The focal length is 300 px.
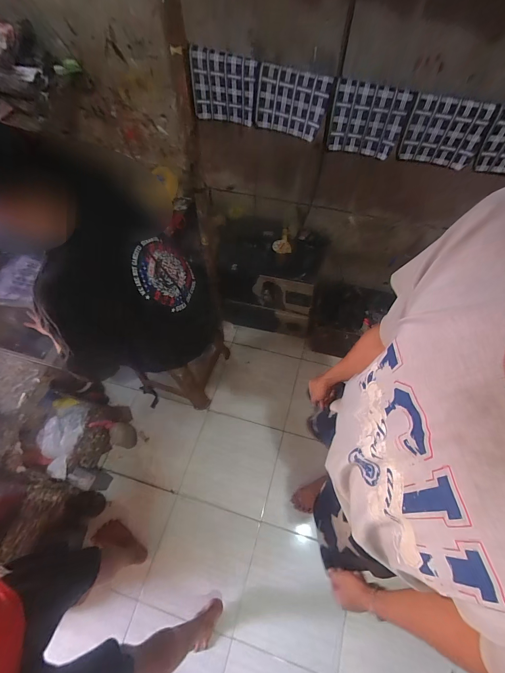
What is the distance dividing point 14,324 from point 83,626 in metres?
1.332

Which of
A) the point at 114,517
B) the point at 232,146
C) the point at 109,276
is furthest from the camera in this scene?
the point at 114,517

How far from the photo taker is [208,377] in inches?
65.80

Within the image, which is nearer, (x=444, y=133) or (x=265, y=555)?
(x=444, y=133)

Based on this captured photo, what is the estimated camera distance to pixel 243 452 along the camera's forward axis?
4.962 feet

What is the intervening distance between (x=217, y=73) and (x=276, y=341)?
4.070 ft

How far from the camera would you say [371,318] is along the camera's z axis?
5.629ft

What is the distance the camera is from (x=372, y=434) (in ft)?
1.097

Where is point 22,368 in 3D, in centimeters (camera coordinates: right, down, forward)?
(-79.8, 11.5, 104.6)

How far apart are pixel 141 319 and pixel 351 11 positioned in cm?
101.1

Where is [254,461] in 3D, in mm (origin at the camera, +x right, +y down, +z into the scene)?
(10, 642, 1494)

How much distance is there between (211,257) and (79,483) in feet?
3.681

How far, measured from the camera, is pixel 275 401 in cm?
160.1

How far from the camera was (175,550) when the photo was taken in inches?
51.63

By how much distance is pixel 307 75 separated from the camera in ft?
2.484

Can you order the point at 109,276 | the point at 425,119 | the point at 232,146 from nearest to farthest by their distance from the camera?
the point at 425,119
the point at 109,276
the point at 232,146

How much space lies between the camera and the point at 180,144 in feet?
4.463

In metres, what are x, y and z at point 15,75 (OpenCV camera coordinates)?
(-0.841, -0.924, 1.104)

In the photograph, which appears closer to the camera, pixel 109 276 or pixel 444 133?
pixel 444 133

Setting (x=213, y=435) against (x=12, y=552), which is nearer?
(x=12, y=552)

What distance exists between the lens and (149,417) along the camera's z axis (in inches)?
62.71

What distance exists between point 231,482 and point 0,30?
198.4 cm

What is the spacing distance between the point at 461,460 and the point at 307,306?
1.327 m
